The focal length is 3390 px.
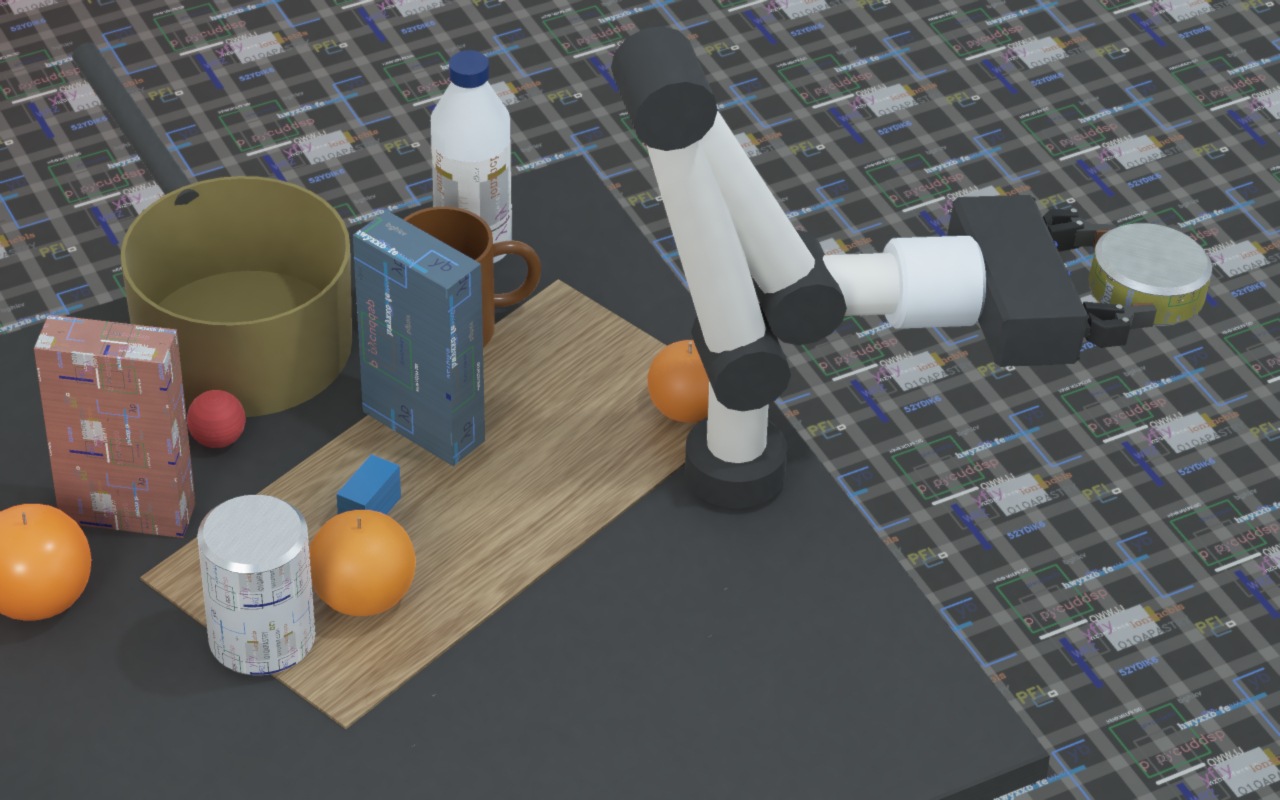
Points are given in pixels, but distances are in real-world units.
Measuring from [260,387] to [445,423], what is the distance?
0.149 m

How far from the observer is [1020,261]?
95.02 inches

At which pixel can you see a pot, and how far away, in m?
(233,270), 2.643 m

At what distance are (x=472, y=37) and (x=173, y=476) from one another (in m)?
2.013

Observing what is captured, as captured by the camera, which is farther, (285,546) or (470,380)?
(470,380)

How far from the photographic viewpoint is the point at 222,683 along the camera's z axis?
233.7 centimetres

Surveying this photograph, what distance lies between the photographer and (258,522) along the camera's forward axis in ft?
7.522

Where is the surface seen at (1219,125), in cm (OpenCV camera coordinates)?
(72.3, -34.2, 422.7)

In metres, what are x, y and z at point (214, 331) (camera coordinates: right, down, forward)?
(-0.310, -0.050, 2.468)

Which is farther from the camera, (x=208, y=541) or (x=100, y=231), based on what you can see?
(x=100, y=231)

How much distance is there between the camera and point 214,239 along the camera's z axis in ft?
8.588

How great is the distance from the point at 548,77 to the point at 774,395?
6.350 feet

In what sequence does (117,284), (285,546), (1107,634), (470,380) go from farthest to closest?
1. (117,284)
2. (1107,634)
3. (470,380)
4. (285,546)

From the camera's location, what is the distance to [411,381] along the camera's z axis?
2465 millimetres

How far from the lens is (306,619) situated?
2.327m

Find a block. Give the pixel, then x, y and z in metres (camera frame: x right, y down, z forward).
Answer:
(371, 487), at (-0.192, 0.063, 2.428)

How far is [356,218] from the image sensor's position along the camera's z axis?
13.365 ft

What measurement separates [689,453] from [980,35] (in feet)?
6.573

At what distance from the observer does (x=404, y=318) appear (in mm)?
2426
